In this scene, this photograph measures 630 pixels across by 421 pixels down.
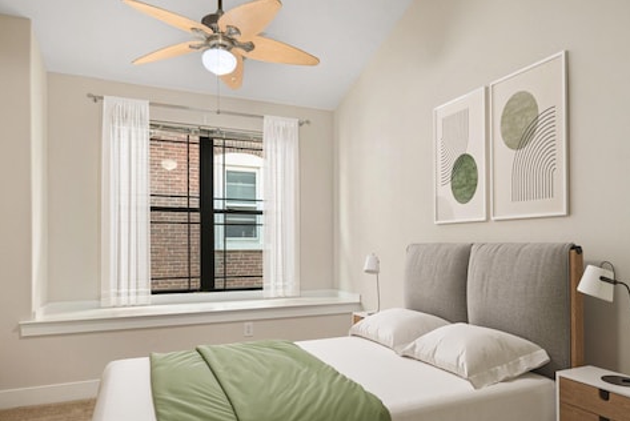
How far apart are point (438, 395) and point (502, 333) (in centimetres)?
60

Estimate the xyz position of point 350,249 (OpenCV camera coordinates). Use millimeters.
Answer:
(367, 421, 4222)

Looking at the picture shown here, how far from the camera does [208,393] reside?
1.57 m

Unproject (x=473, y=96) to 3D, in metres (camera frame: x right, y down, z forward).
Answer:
(1.03, -0.74, 2.77)

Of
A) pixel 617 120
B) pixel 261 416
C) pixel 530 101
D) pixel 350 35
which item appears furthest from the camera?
pixel 350 35

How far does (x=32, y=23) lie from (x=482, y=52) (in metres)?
3.18

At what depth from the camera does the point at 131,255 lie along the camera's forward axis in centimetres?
356

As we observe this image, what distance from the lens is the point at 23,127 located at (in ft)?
9.44

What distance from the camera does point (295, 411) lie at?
1427 millimetres

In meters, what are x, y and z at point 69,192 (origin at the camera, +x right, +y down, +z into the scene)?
(-2.16, -0.15, 3.47)

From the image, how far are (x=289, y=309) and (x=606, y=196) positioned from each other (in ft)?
8.42

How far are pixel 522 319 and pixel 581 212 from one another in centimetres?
61

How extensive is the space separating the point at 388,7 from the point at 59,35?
2.58m

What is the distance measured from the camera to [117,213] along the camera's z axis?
3551 millimetres

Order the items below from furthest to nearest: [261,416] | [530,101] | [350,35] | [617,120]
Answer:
[350,35] → [530,101] → [617,120] → [261,416]

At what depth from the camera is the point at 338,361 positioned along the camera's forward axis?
6.88ft

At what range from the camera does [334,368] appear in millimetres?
1968

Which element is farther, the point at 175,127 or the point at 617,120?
the point at 175,127

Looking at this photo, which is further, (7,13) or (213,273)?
(213,273)

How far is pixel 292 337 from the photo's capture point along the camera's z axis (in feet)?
12.2

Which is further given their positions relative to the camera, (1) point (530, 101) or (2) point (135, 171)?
(2) point (135, 171)

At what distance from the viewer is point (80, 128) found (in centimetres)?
356

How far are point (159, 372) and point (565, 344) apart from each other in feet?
6.31
